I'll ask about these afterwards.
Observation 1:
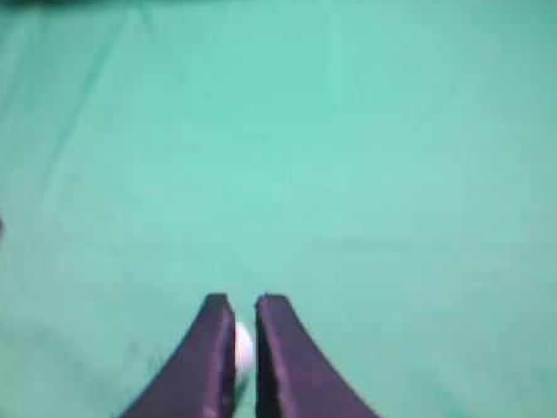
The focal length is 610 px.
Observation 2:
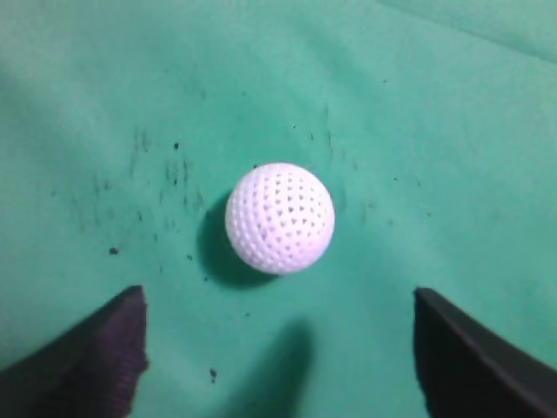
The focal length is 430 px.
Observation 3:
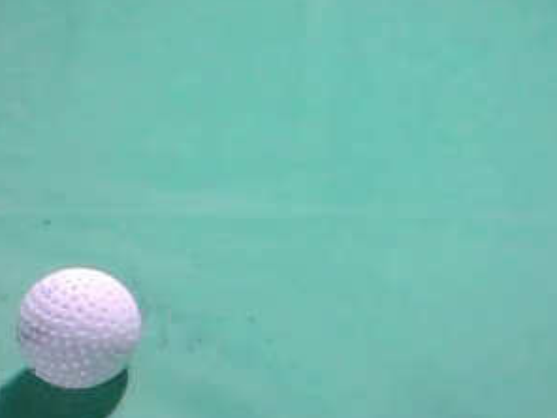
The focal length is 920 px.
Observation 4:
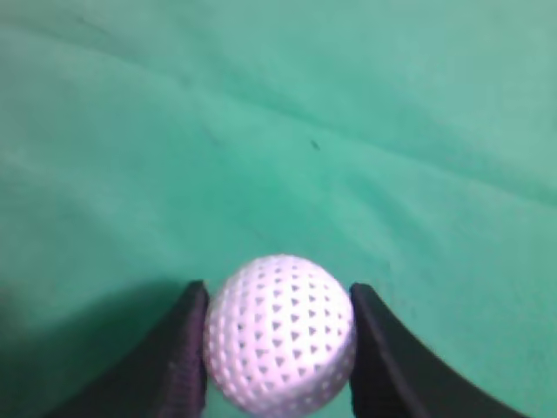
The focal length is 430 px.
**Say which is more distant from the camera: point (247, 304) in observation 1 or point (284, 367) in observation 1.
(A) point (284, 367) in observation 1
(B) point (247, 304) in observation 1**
B

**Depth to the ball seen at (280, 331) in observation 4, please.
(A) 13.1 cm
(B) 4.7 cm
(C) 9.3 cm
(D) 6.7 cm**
C

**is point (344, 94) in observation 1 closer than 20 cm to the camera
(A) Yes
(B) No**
B

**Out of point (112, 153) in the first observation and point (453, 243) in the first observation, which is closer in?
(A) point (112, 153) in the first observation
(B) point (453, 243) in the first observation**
B

